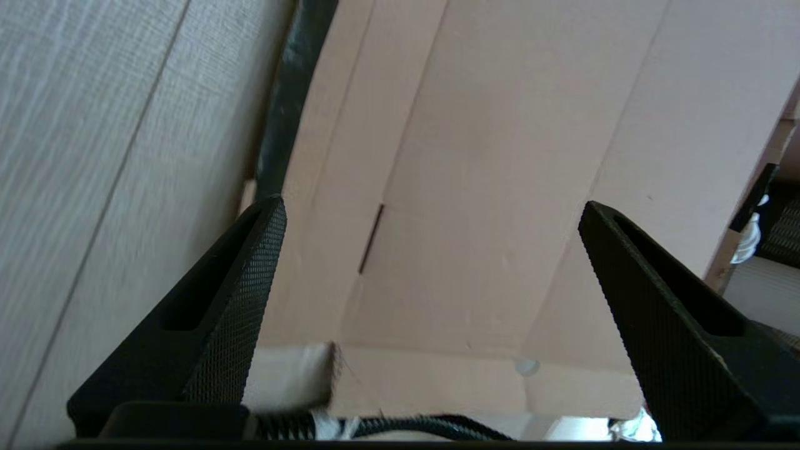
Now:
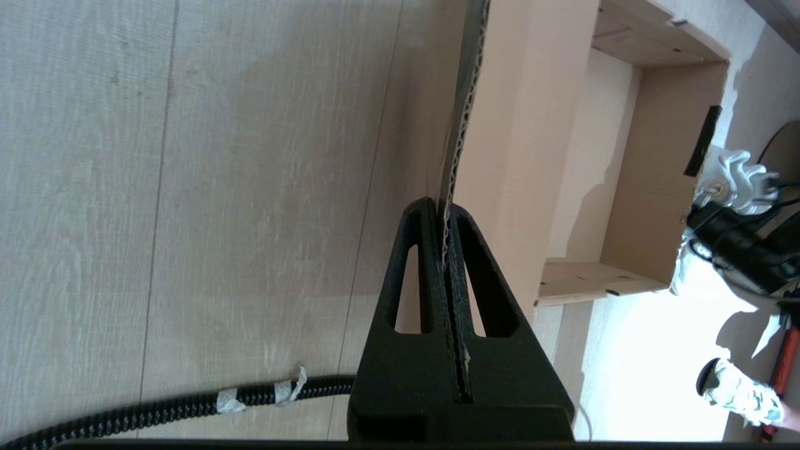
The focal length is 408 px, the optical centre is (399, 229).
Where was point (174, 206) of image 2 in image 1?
out of view
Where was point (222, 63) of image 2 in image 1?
out of view
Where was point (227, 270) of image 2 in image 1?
[237, 123]
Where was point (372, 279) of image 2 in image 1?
hidden
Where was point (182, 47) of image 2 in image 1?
out of view
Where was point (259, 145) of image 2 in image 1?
out of view
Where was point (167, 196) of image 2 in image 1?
out of view
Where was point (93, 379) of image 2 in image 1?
out of view
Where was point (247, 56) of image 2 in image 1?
out of view
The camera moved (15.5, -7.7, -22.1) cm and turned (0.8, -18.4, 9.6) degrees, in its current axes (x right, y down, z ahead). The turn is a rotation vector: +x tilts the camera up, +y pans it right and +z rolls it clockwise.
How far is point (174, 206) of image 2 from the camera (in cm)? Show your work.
In image 1: out of view, so can't triangulate
Estimated depth ≈ 37.3 cm
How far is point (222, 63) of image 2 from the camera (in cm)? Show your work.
In image 1: out of view, so can't triangulate
Estimated depth ≈ 36.3 cm
